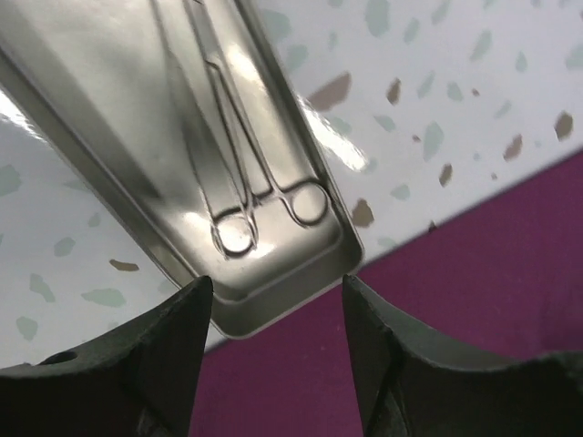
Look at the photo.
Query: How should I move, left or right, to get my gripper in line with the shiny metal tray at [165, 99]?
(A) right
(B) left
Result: (B) left
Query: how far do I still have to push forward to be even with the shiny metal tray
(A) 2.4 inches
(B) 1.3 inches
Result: (A) 2.4 inches
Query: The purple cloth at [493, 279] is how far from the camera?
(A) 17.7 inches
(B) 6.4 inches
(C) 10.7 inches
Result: (C) 10.7 inches
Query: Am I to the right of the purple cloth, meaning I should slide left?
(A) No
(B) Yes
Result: (A) No
